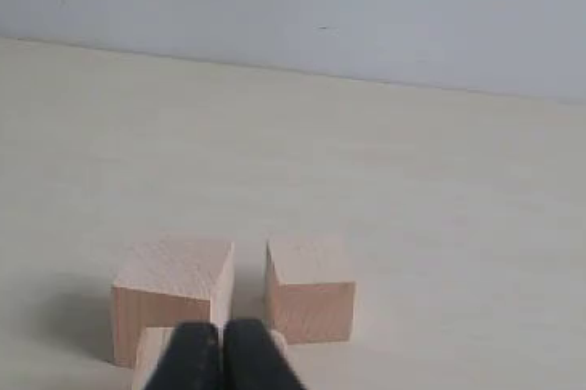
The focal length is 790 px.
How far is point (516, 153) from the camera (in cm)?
58.0
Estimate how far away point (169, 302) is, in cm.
35.9
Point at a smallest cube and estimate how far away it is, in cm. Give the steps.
Position in the image: (312, 286)
Opposite edges: (309, 239), (309, 341)
Apparent size = 341 − 239 = 102 px
Physical size ≈ 5.1 cm
Distance from the camera = focal length × physical size ÷ apparent size = 790 × 5.1 ÷ 102 = 39.5 cm
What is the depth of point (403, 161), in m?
0.57
